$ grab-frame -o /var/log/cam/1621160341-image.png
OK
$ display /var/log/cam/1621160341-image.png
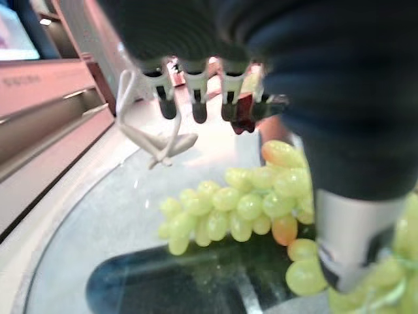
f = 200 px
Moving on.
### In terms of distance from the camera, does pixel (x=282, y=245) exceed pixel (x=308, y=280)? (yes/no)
yes

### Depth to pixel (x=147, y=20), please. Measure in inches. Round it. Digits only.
3

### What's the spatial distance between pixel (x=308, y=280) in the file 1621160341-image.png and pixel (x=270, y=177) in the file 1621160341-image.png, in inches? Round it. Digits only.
4

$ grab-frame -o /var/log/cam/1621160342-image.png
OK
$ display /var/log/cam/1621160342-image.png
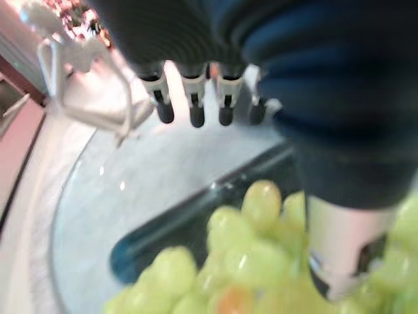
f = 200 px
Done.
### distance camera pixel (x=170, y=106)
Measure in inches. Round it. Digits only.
6

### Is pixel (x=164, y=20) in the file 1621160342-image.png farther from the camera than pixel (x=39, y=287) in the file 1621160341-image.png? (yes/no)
no

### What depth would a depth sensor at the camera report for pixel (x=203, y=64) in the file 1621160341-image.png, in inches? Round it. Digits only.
4

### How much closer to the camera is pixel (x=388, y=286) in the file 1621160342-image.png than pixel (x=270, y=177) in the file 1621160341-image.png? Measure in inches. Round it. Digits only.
5

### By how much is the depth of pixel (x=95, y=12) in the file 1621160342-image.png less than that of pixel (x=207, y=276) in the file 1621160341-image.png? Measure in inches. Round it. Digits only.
5

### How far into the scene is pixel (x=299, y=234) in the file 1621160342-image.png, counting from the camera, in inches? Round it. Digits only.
4

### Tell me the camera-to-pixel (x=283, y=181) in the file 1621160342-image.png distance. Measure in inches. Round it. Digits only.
10

